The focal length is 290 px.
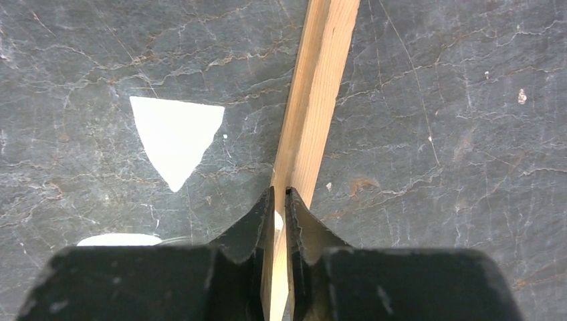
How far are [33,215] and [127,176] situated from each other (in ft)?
0.168

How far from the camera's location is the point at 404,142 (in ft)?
0.598

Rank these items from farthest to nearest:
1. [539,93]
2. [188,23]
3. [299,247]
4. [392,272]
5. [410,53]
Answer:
[539,93] → [410,53] → [188,23] → [299,247] → [392,272]

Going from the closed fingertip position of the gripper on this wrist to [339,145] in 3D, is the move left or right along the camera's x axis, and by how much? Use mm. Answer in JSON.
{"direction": "right", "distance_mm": 36}

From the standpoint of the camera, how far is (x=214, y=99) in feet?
0.500

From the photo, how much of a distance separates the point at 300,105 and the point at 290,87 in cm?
1.2

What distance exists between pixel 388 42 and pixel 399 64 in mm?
15

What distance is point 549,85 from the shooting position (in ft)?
0.634

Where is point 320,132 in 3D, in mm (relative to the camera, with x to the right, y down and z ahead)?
(22, -16, 165)

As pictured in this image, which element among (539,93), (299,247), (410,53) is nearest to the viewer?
(299,247)

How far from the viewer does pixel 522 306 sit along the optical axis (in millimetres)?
246

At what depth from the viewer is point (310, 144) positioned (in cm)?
16.4

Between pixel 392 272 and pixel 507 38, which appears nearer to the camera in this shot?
pixel 392 272

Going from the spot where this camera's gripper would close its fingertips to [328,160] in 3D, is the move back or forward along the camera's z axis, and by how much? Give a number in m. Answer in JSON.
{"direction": "forward", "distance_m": 0.025}

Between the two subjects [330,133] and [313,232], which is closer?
[313,232]

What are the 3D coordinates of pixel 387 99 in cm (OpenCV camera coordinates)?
(6.3, -3.7, 17.2)

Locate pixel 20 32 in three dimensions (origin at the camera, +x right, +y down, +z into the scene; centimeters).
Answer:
(-11.7, -5.8, 12.8)

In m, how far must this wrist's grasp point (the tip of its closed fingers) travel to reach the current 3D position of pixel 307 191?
0.028

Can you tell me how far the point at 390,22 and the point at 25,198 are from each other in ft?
0.705

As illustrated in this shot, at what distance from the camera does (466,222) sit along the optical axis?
0.688 ft

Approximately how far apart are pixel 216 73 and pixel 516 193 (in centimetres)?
22.8

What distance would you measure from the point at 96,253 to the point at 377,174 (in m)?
0.172

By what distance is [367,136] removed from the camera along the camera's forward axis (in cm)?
17.6

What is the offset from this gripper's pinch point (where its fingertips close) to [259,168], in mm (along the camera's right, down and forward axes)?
(-11, -13, 18)

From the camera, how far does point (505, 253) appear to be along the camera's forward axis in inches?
8.91

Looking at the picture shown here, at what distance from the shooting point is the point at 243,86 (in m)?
0.154
